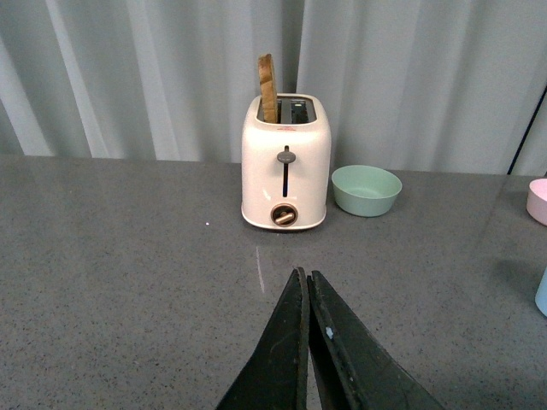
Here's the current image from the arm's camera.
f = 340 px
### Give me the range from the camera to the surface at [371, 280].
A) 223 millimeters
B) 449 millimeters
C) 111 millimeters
B) 449 millimeters

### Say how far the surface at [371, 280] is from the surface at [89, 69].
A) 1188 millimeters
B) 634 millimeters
B) 634 millimeters

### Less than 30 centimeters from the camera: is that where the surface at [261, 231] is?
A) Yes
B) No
B) No

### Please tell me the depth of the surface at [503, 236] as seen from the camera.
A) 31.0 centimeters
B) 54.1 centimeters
B) 54.1 centimeters

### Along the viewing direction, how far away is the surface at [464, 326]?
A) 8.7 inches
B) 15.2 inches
B) 15.2 inches

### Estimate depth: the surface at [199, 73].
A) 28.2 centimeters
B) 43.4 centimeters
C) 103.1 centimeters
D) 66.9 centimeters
D) 66.9 centimeters

